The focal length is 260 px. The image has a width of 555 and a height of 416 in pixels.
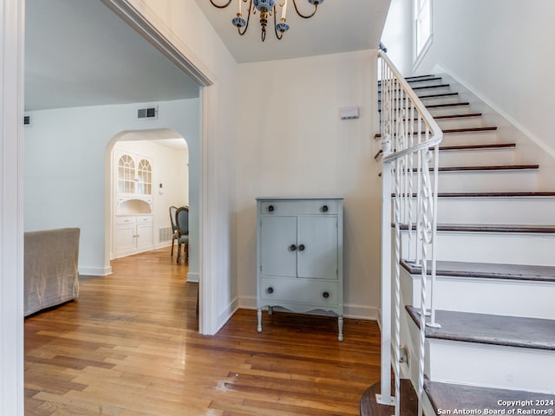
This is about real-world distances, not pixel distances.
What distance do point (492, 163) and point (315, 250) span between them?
1.56 metres

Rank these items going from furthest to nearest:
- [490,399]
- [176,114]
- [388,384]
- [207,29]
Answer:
[176,114], [207,29], [388,384], [490,399]

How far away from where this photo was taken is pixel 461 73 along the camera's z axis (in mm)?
2746

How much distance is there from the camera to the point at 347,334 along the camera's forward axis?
219 cm

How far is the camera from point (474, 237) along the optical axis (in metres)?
1.47

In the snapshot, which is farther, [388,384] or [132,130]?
[132,130]

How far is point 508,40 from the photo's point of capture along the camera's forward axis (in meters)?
1.95

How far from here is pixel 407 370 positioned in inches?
54.1

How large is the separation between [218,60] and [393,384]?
2.75 m

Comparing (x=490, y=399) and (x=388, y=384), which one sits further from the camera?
(x=388, y=384)

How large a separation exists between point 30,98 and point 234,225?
354cm

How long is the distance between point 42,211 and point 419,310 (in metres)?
5.29

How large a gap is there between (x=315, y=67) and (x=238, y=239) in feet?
6.38

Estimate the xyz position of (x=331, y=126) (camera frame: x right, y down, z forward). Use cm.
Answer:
(54, -82, 257)

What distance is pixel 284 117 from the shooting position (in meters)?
2.67

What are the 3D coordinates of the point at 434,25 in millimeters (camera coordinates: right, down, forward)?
(2092, -2440, 3430)

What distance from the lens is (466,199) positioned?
173cm

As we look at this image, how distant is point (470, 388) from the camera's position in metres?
0.98

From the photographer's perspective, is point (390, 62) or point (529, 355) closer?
point (529, 355)

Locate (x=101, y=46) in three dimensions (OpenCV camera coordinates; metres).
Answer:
(-1.62, -1.49, 2.36)

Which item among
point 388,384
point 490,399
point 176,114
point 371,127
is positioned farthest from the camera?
point 176,114

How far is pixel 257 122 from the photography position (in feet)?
8.91

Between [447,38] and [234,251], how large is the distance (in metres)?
3.52
